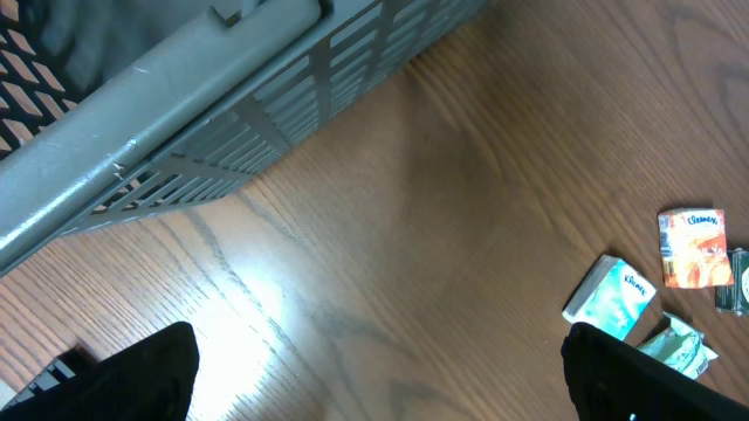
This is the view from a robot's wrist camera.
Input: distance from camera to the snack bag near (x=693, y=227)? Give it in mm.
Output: Approximately 354 mm.
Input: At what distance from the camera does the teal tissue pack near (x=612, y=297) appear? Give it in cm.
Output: Roughly 34.4 cm from the viewpoint.
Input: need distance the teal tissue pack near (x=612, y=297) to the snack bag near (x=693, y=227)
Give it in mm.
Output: Straight line: 105 mm.
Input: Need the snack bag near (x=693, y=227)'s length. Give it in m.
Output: Roughly 0.074 m at its longest.
